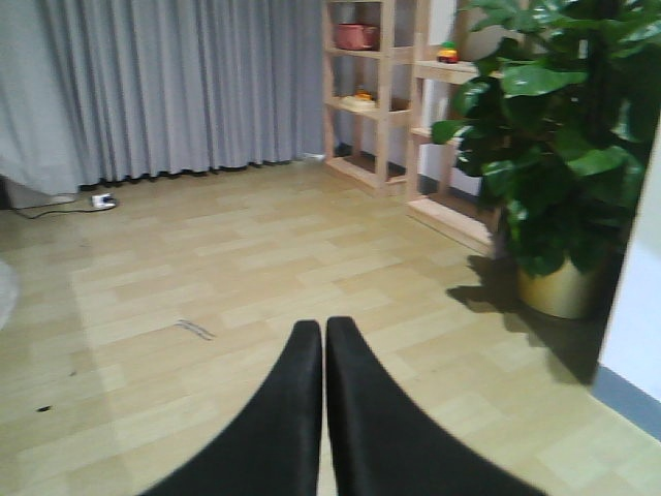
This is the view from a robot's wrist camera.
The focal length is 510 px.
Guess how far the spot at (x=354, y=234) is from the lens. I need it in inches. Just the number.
101.1

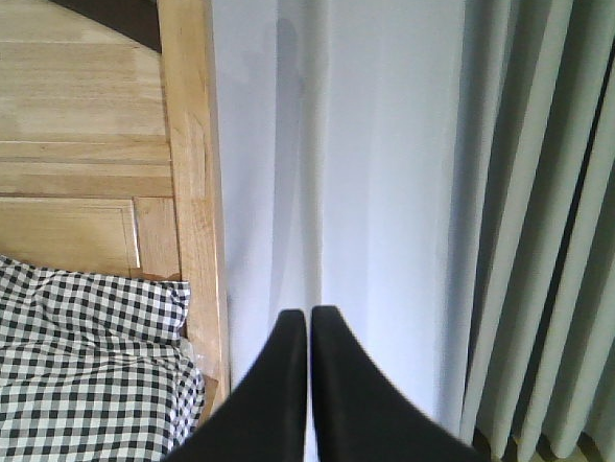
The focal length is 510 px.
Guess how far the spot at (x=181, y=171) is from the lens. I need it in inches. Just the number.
30.6

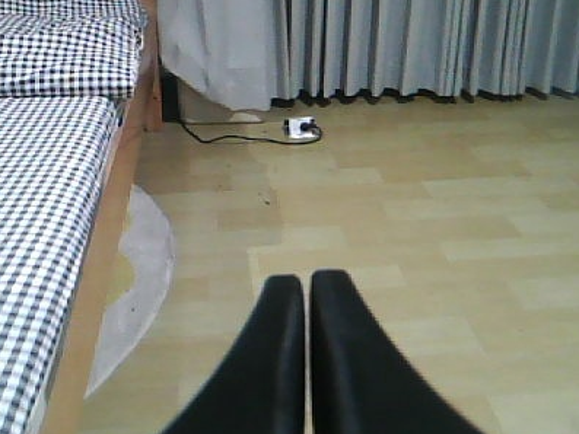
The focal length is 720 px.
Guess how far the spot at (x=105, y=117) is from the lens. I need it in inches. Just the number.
60.1

